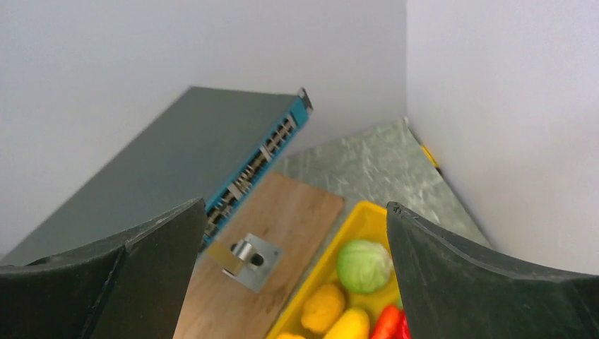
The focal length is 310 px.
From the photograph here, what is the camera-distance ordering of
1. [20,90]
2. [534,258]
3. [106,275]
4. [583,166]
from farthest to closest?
[20,90]
[534,258]
[583,166]
[106,275]

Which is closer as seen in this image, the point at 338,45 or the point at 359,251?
the point at 359,251

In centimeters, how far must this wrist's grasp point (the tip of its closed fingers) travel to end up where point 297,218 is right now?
55.2

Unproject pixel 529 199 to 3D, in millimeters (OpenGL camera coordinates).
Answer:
(321, -45, -434)

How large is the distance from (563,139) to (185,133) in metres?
0.507

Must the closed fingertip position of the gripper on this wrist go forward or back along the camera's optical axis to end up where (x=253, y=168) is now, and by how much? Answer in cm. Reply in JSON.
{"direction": "forward", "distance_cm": 24.8}

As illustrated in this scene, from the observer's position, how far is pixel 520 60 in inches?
14.39

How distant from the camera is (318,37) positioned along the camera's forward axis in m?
0.607

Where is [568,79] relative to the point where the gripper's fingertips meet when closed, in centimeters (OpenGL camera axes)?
(27.7, 11.0, -16.2)

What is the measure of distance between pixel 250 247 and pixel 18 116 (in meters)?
0.521

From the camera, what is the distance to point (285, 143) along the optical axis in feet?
1.425

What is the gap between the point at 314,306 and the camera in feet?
1.717

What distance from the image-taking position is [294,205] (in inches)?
28.12

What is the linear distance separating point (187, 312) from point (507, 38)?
710 mm

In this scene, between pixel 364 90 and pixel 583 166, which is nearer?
pixel 583 166

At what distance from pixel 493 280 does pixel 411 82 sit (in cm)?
70.9

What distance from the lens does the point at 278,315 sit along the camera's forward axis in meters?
0.576

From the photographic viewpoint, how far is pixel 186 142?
0.471 metres

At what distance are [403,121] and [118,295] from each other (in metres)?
0.813

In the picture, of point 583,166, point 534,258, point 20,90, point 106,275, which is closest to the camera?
point 106,275

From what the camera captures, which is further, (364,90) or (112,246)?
(364,90)

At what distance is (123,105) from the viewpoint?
62.3 centimetres

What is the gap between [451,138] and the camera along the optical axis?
0.608m

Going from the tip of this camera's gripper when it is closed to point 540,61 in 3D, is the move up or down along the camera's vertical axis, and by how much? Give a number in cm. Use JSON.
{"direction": "up", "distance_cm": 13.7}

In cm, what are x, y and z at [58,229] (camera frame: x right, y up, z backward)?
(-35.9, -8.9, -44.0)

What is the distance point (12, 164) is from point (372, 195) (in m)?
0.798

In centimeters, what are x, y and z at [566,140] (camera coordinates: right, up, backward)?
(29.3, 3.1, -33.9)
